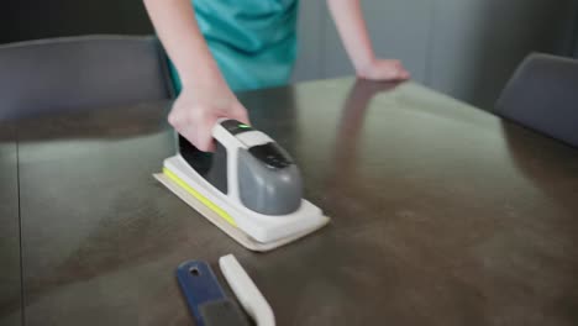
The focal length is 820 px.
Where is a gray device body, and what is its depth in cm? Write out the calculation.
Location: (252, 173)
Edges: (179, 138), (301, 196)
Size in pixels = sqrt((301 - 179)**2 + (196 - 138)**2) = 135 px
Real size ~ 19.5 cm
Distance from the camera = focal length * real size / size in pixels = 820 * 19.5 / 135 = 118.4 cm
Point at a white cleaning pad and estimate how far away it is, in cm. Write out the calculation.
Location: (230, 227)
Edges: (153, 174), (298, 238)
Size in pixels = sqrt((298 - 153)**2 + (238 - 174)**2) = 158 px
Real size ~ 23.2 cm
Distance from the camera = focal length * real size / size in pixels = 820 * 23.2 / 158 = 120.4 cm
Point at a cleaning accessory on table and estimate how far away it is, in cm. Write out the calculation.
Location: (243, 187)
Edges: (179, 150), (318, 229)
Size in pixels = sqrt((318 - 179)**2 + (229 - 150)**2) = 160 px
Real size ~ 23.4 cm
Distance from the camera = focal length * real size / size in pixels = 820 * 23.4 / 160 = 119.9 cm
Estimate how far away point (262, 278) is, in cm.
111.1
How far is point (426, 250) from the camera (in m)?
1.165
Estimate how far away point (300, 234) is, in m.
1.198
